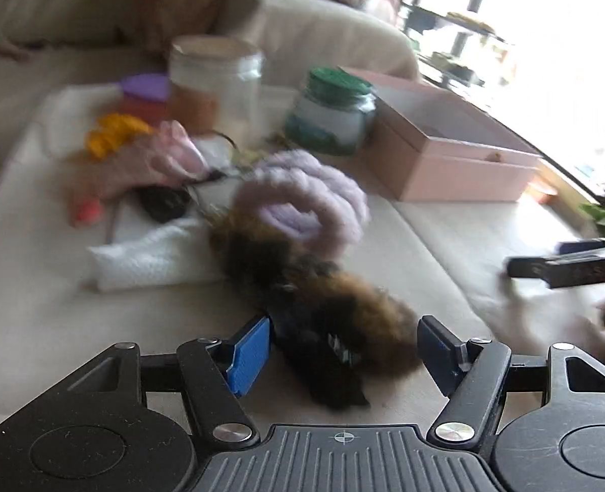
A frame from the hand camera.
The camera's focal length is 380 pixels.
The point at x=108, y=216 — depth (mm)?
About 237 millimeters.
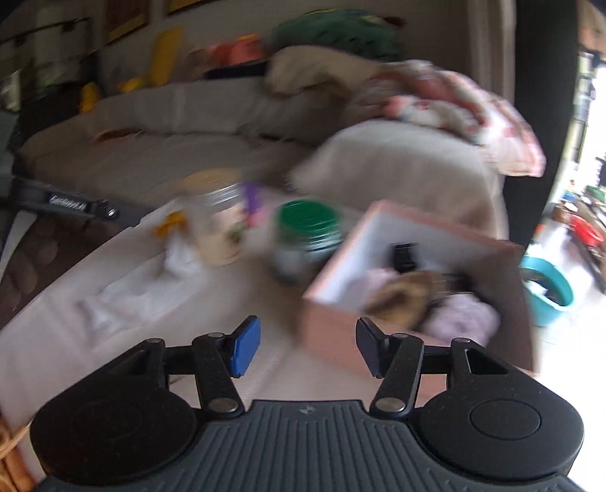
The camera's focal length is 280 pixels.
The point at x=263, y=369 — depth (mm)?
About 229 millimeters.
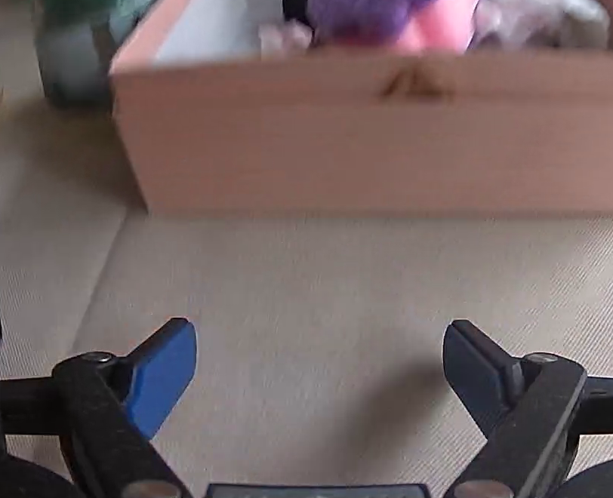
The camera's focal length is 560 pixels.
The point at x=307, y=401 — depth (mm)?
About 160 millimeters.
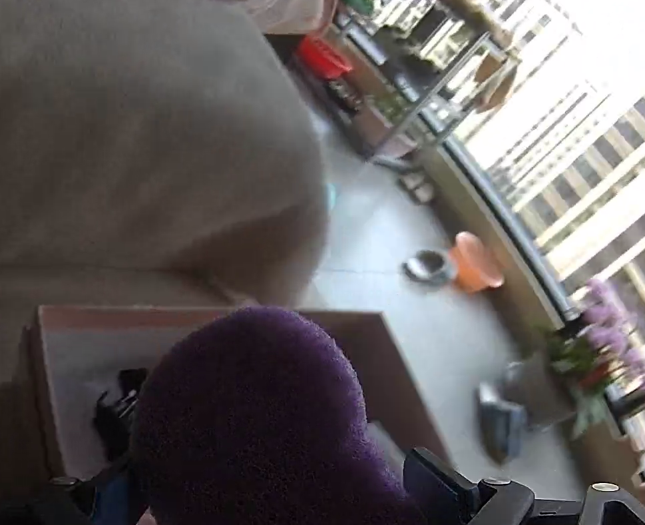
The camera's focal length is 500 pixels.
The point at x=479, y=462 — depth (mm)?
About 1250 millimeters.
